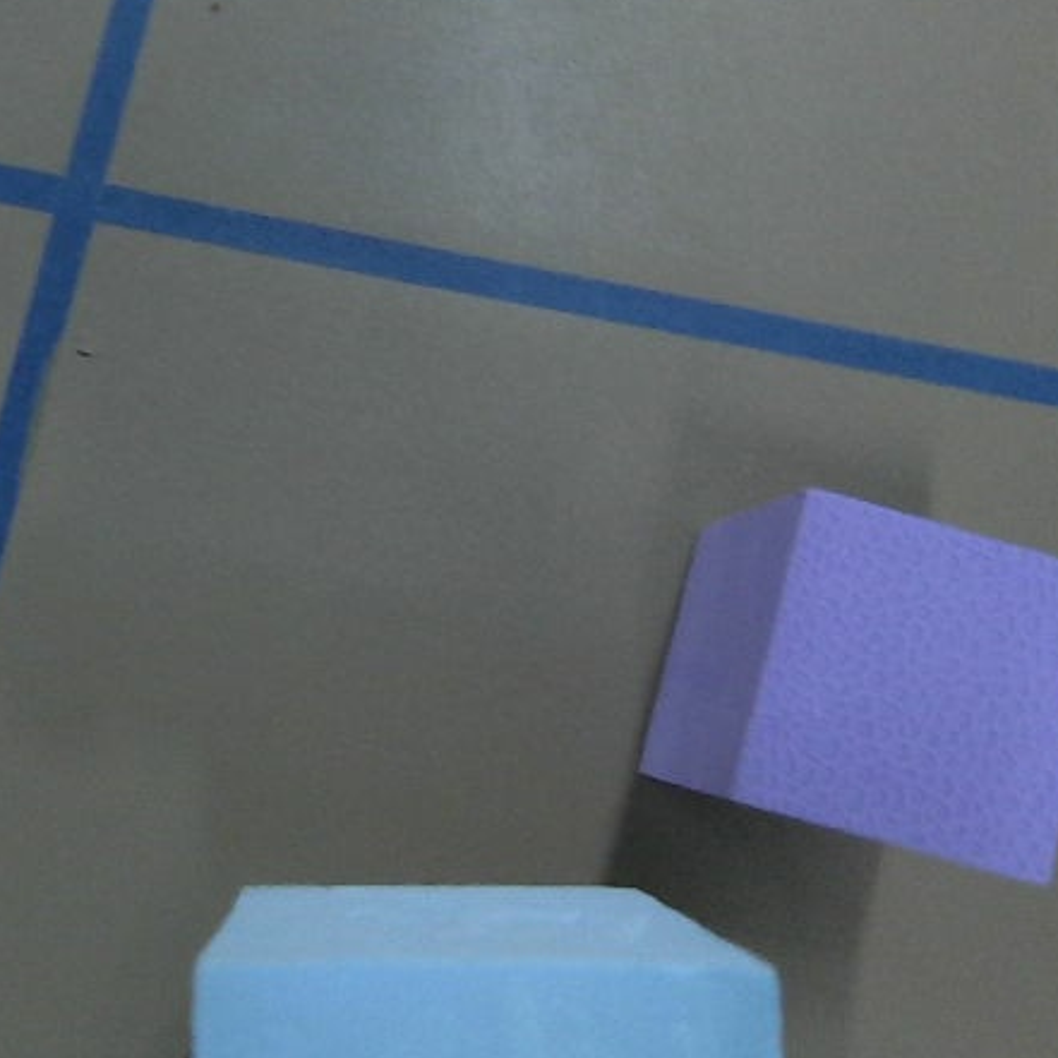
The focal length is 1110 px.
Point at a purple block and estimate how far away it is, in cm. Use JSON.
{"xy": [879, 670], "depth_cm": 19.5}
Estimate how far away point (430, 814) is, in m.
0.25
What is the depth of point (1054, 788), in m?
0.19
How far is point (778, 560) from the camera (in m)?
0.20
